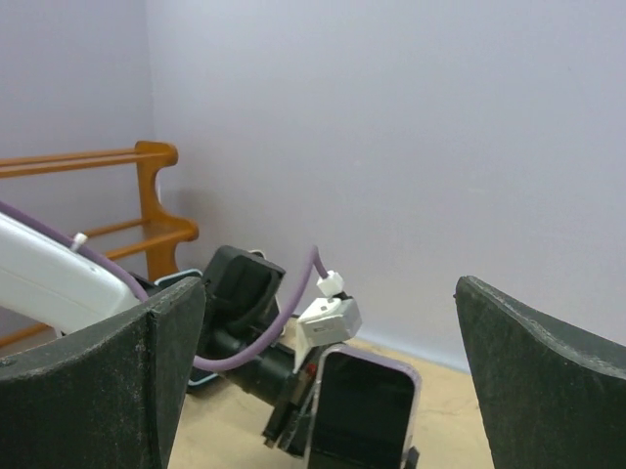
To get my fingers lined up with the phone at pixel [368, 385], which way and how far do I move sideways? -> Right: 2.5 centimetres
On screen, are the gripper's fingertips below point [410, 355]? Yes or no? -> No
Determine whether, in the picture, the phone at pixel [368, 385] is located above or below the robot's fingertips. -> Below
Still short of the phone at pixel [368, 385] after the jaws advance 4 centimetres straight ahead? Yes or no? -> No
